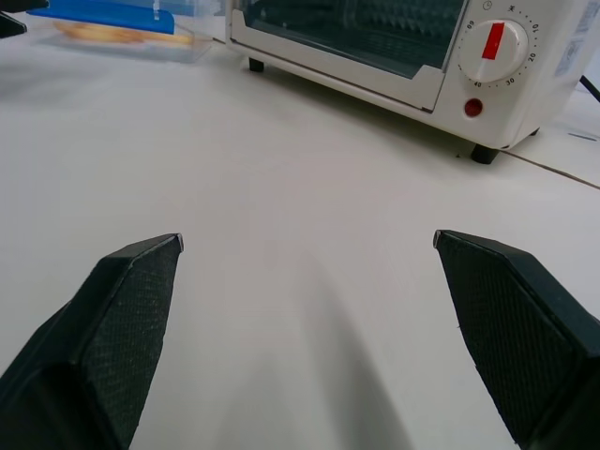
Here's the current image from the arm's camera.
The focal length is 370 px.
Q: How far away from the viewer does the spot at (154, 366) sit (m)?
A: Approx. 0.081 m.
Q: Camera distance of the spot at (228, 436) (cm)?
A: Approx. 11.0 cm.
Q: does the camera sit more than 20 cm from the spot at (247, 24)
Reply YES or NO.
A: YES.
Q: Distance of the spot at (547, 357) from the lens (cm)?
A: Approx. 6.1 cm.
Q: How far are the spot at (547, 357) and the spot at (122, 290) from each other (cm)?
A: Approx. 7.5 cm.
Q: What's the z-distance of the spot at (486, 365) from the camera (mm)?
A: Approx. 77 mm.
